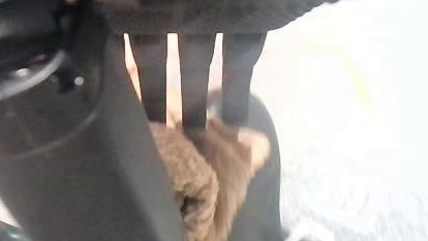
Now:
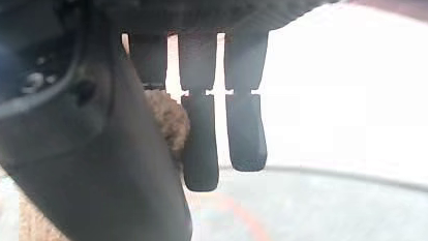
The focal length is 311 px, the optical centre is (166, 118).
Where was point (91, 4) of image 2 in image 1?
on the gripper
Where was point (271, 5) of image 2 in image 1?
on the gripper
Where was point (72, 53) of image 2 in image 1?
on the gripper
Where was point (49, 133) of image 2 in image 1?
on the gripper
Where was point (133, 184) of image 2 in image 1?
on the gripper
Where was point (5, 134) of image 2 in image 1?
on the gripper
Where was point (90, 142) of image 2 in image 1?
on the gripper
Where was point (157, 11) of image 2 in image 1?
on the gripper
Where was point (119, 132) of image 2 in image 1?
on the gripper
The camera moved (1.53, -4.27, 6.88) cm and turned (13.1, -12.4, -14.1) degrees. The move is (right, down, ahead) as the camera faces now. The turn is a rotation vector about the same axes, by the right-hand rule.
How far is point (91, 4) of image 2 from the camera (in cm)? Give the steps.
Match in image 1: it moves with the camera, so can't triangulate
Estimated depth ≈ 5.4 cm
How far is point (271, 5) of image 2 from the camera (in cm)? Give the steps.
Match in image 1: it moves with the camera, so can't triangulate
Estimated depth ≈ 6.3 cm
